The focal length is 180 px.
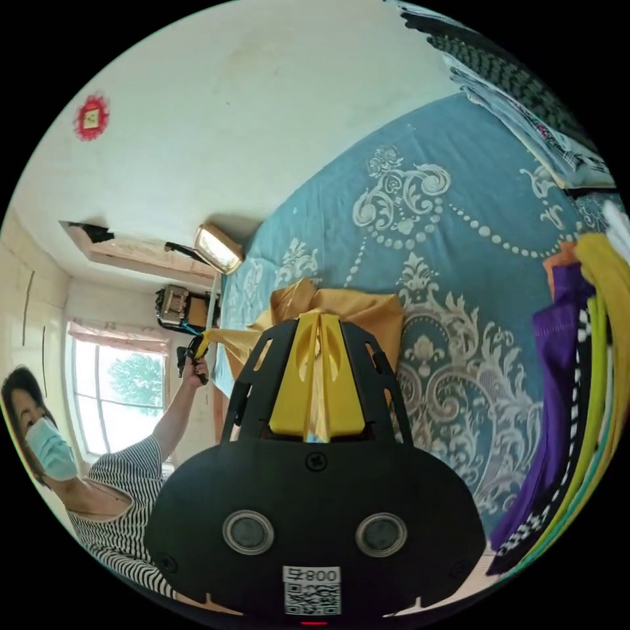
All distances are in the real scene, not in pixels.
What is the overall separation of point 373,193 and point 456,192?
21.6 cm

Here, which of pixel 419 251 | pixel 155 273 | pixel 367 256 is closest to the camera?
pixel 419 251

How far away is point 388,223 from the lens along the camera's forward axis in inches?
14.05

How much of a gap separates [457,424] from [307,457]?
0.944ft

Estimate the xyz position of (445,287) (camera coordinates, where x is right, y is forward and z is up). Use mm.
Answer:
(207, 257, 57)

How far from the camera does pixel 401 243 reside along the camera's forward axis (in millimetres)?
330

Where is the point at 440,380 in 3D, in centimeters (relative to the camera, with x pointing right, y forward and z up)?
(19.0, 24.2, -9.1)

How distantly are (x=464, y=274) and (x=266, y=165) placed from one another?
0.80 m

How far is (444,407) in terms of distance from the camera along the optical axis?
0.744 ft

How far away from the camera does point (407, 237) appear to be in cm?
31.9

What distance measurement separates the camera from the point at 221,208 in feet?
2.76

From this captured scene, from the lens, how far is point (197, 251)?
1.19 m

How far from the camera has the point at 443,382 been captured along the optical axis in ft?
0.78

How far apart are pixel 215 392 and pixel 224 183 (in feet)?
12.71

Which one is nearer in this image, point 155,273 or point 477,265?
point 477,265

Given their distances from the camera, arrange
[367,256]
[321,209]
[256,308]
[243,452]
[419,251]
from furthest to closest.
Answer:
1. [256,308]
2. [321,209]
3. [367,256]
4. [419,251]
5. [243,452]

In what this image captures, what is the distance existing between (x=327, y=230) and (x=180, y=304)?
105.47 inches

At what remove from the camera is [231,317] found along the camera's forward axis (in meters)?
1.15

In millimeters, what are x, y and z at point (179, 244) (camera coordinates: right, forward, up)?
(-1139, 1186, 634)

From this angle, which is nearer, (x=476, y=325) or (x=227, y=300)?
(x=476, y=325)

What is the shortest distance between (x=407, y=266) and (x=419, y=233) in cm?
7.1

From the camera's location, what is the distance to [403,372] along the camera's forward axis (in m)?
0.29
